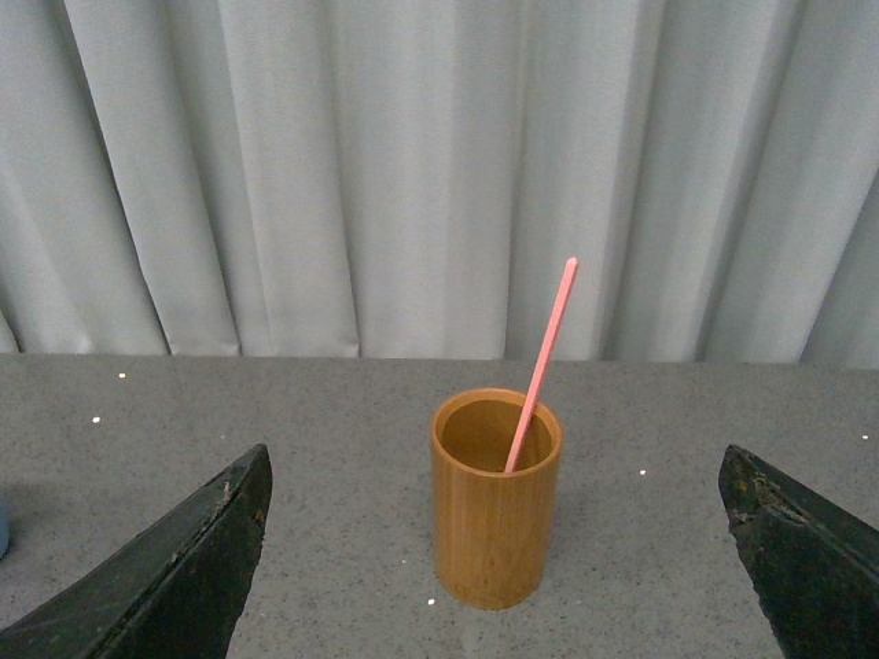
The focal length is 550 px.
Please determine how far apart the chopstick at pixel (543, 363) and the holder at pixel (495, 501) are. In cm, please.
Somewhere around 9.1cm.
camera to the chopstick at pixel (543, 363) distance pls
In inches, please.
It's roughly 13.7in from the lens.
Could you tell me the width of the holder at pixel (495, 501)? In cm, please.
About 7.4cm.
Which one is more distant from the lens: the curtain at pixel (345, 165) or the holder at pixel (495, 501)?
The curtain sits farther back.
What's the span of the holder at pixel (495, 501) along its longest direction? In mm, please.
Roughly 149mm.
